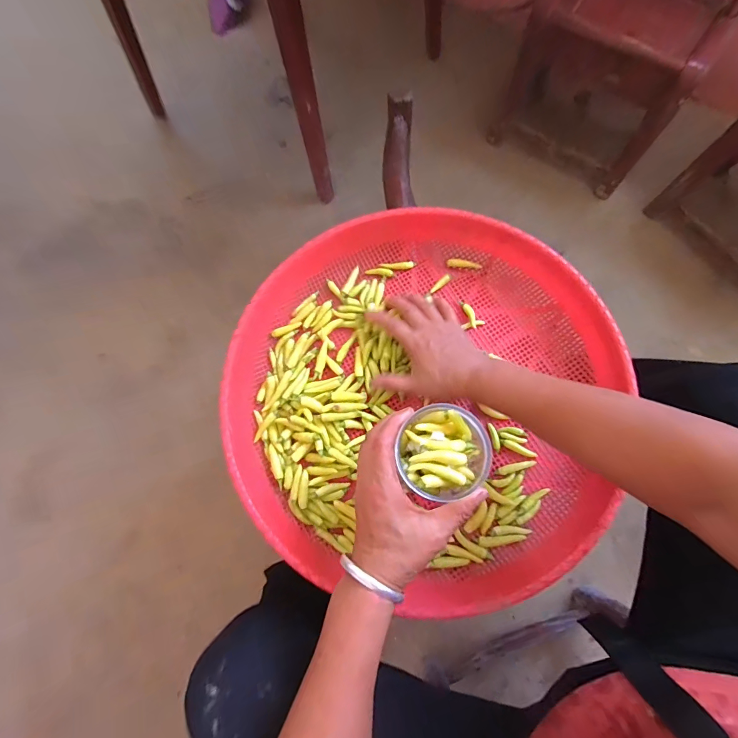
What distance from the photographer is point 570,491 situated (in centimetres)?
42.3

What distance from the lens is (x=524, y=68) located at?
839 millimetres

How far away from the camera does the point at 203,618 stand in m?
0.75

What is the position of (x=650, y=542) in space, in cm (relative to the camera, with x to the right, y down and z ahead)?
(33.5, 20.7, 43.3)

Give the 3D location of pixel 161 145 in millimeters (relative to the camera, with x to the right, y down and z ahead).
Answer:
(-610, -658, 1068)

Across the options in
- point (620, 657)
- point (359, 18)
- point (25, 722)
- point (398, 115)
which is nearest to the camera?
point (620, 657)

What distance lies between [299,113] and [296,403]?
2.249 feet

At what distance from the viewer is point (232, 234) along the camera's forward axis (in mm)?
1010

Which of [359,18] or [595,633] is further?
[359,18]

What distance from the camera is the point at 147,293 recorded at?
0.97m

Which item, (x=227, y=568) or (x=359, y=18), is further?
(x=359, y=18)

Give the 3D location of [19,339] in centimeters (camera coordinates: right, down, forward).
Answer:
(-87.6, -7.3, 90.9)

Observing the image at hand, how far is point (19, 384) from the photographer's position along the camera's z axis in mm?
909

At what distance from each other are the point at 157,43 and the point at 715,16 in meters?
1.43

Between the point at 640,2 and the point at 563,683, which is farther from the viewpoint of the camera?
the point at 640,2

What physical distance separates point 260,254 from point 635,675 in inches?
42.03

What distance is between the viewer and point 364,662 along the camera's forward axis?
0.28 m

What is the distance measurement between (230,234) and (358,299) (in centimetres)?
68.8

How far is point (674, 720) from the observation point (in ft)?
0.93

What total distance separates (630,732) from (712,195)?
115.1 cm

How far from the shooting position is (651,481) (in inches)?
10.97

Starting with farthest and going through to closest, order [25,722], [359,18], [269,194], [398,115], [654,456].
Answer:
[359,18], [269,194], [25,722], [398,115], [654,456]

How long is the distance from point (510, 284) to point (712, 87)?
0.93m
